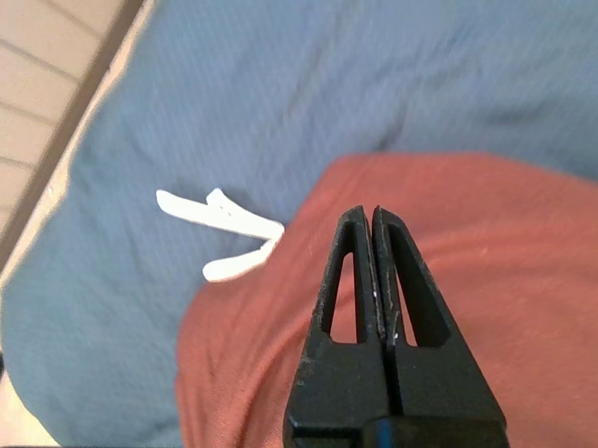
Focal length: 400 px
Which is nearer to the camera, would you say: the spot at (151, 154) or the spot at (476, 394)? The spot at (476, 394)
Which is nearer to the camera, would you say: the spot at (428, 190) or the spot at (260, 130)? The spot at (428, 190)
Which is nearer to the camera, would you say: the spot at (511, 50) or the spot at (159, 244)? The spot at (511, 50)
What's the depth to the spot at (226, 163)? 0.277 m
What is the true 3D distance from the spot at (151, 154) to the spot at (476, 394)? 0.289 m
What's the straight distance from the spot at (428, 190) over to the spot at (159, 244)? 0.187 m
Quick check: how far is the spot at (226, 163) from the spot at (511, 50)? 0.187 m
